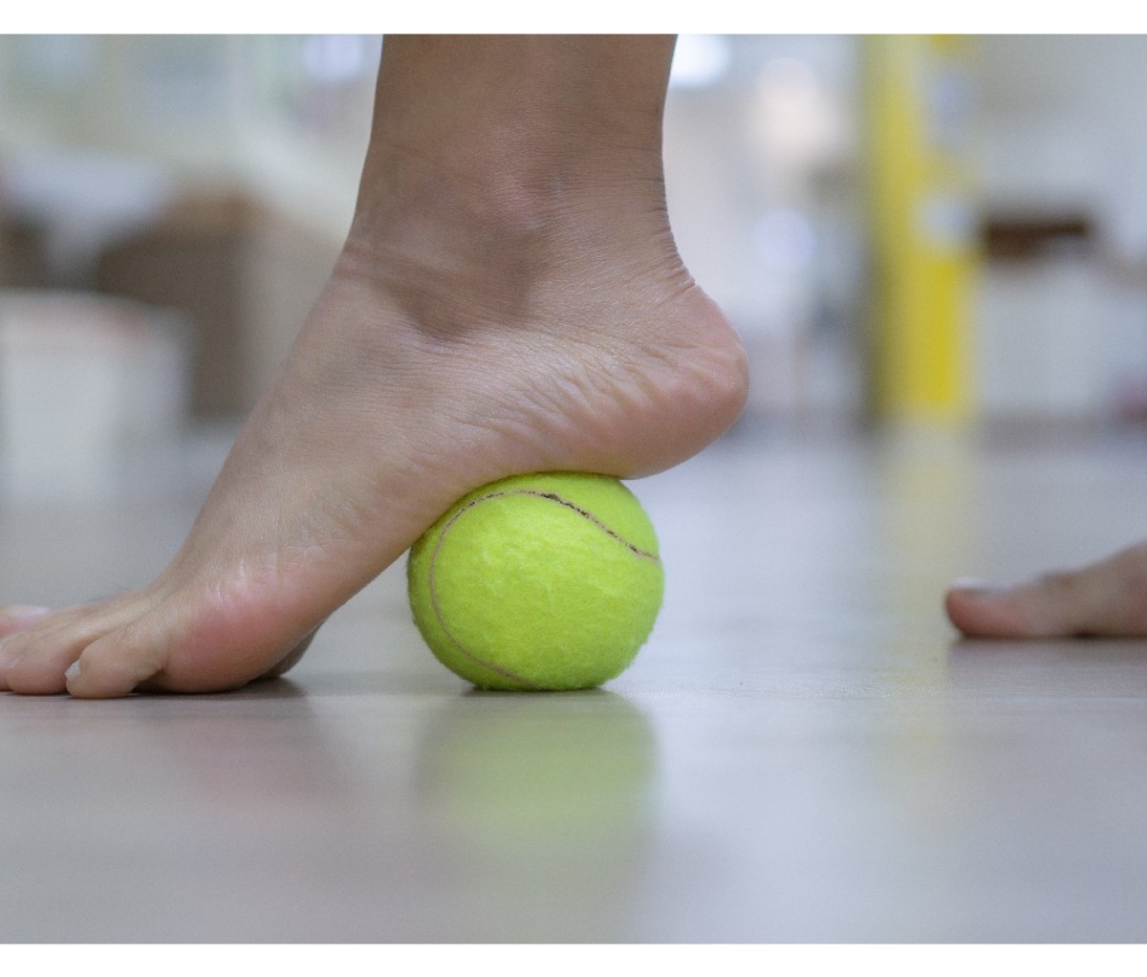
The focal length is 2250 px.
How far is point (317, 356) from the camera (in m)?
0.62
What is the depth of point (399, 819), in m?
0.46
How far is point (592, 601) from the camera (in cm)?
58.1
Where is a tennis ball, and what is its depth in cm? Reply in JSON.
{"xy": [537, 582], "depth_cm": 57.8}
